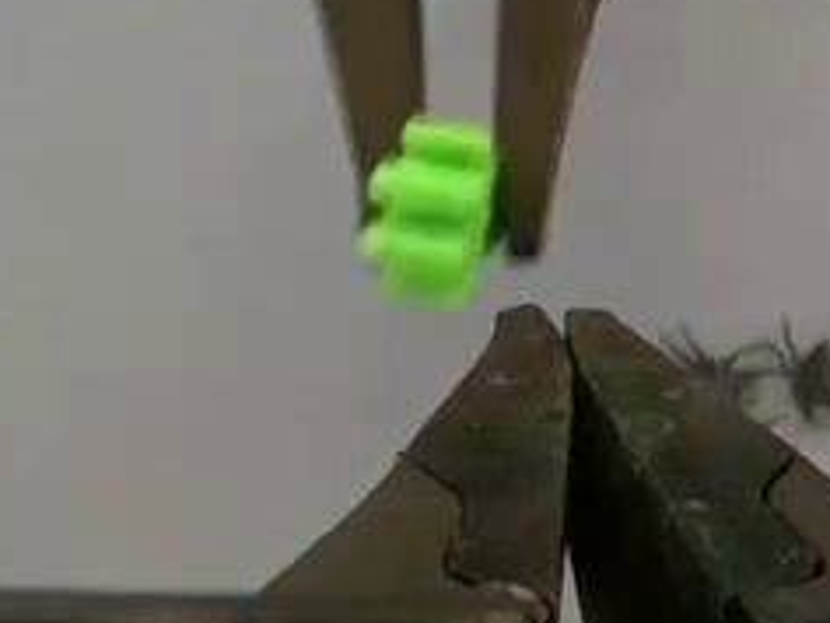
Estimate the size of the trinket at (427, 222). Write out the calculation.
True size ≈ 2.2 cm
Endpoints: (422, 306), (435, 124)
Size in pixels = √((435 − 422)² + (306 − 124)²) = 182 px
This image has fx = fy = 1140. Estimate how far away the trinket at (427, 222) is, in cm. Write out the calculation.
Depth = focal length × true size / size in pixels = 1140 × 2.2 / 182 = 13.8 cm
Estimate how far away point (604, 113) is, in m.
0.340
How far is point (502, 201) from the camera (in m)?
0.135
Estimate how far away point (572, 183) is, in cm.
32.2
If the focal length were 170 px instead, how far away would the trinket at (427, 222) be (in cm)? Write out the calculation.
Depth = focal length × true size / size in pixels = 170 × 2.2 / 182 = 2.1 cm
